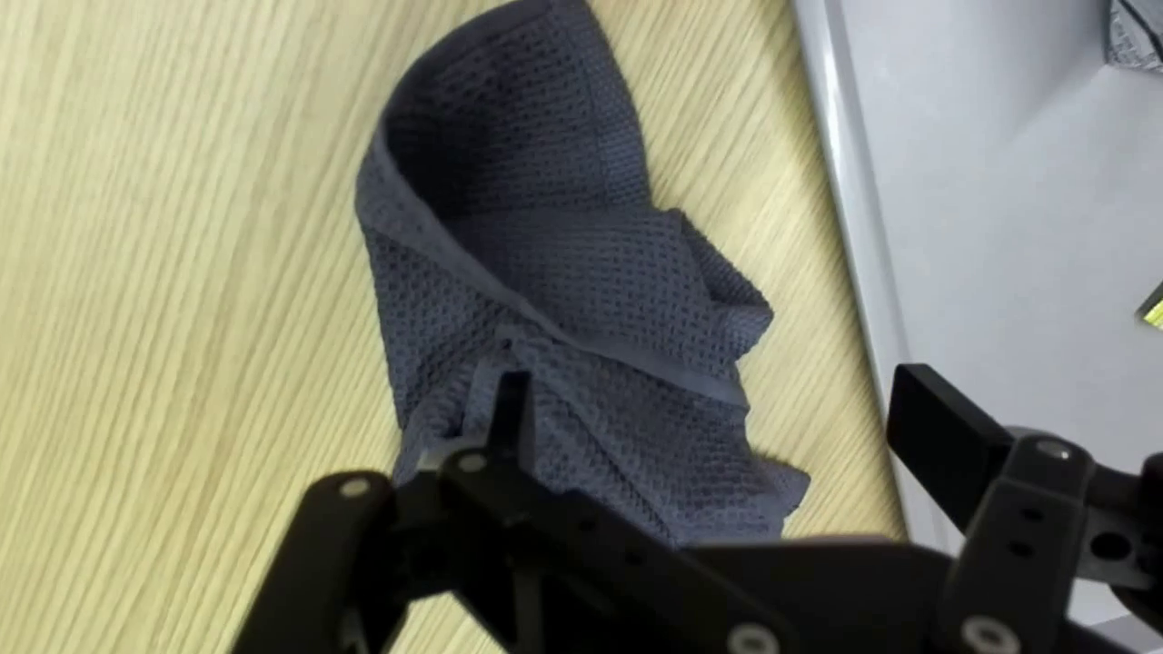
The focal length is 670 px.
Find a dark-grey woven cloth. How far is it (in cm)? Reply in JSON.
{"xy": [551, 280], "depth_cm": 22.7}
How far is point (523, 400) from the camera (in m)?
0.142
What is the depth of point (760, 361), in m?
0.278
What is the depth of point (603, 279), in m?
0.228
